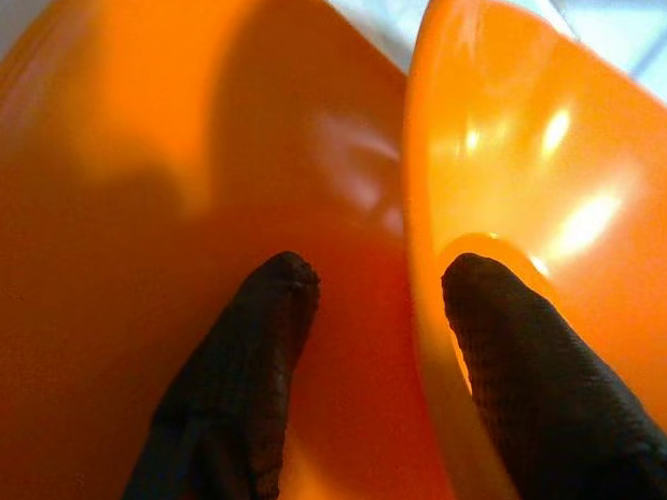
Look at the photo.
Pixel [623, 125] nearer to the lens than pixel [543, 377]?

No.

The orange bowl seen at [550, 206]: less than 0.3 m from camera?

Yes.

How far into the scene is pixel [600, 385], counting from the camera?

Roughly 0.060 m.

Please compare pixel [98, 174] and pixel [528, 384] and say which is nearer to the camera.

Pixel [528, 384].

